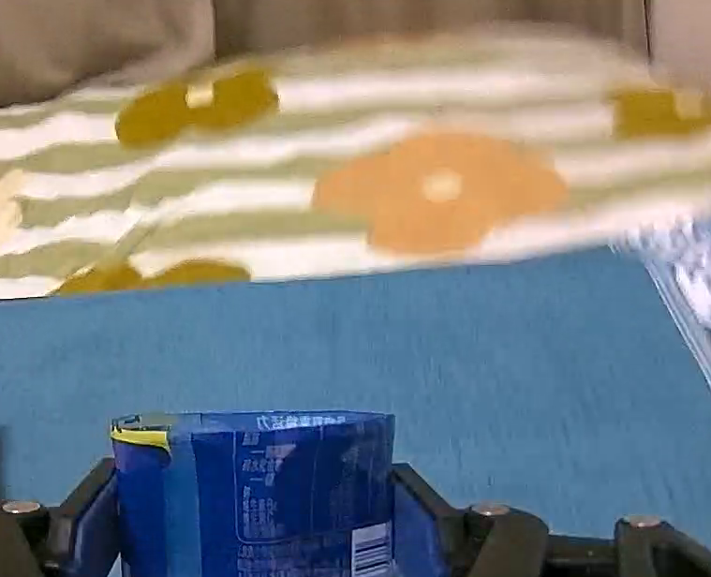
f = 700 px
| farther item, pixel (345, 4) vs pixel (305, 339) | Pixel (345, 4) |
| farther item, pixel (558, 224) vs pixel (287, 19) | Pixel (287, 19) |
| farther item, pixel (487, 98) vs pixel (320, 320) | Pixel (487, 98) |
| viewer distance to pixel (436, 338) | 0.312 m |
